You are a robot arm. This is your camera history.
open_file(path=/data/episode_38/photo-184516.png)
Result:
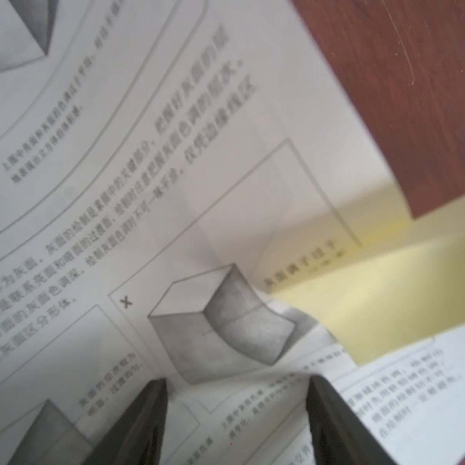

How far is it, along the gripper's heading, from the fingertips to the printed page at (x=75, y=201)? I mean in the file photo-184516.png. 0.8 inches
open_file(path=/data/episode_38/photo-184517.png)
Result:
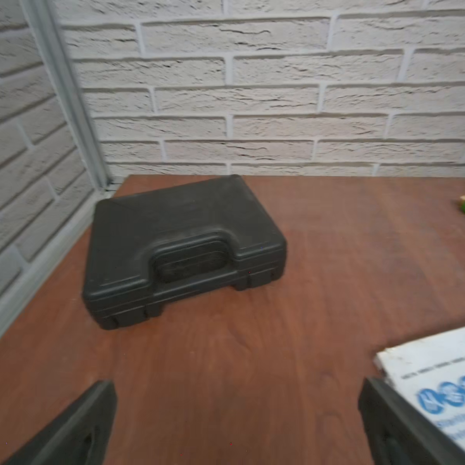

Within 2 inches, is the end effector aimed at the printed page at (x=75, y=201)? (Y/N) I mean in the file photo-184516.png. N
